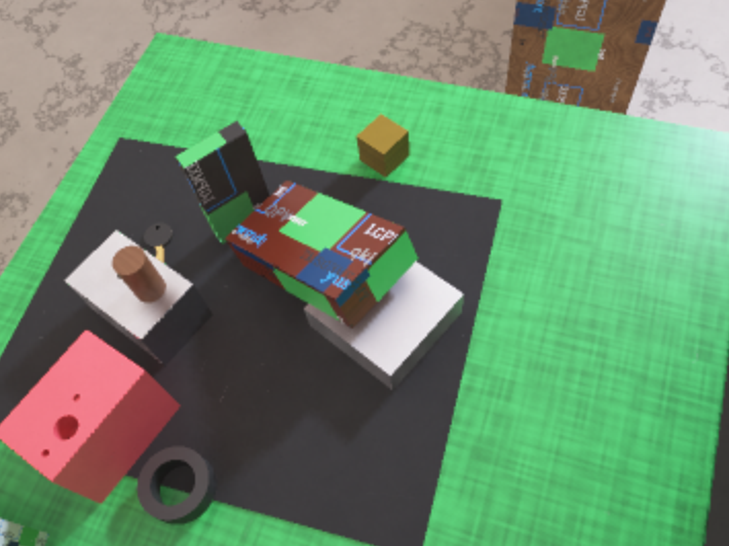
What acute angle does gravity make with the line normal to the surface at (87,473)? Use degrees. 90°.
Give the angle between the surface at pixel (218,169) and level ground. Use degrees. 90°.
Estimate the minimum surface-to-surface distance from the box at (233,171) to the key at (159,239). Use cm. 3.7cm.
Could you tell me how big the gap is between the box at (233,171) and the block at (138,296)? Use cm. 5.4cm.
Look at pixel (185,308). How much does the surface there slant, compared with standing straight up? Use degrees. 1°.
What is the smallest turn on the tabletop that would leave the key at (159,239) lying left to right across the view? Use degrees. 59°.
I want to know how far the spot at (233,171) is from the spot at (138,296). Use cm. 11.9cm.
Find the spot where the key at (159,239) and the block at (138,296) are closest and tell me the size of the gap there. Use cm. 0.6cm.
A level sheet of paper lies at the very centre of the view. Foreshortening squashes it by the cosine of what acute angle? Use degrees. 31°.
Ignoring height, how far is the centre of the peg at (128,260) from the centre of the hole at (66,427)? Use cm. 11.7cm.
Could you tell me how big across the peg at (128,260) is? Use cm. 2.4cm.
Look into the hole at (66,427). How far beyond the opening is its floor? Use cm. 2.0cm.
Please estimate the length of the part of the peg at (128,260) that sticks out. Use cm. 4.1cm.
